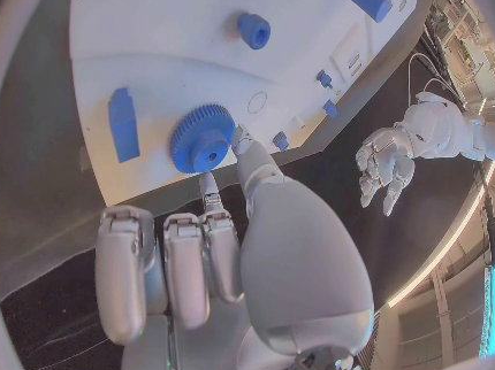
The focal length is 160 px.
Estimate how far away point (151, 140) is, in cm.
9.7
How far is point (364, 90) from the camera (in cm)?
35.4
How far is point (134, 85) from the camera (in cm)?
6.0
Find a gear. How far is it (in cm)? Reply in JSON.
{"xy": [202, 139], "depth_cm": 11.1}
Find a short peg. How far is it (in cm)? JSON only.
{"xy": [254, 31], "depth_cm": 5.6}
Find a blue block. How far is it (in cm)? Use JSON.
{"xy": [123, 122], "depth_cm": 5.1}
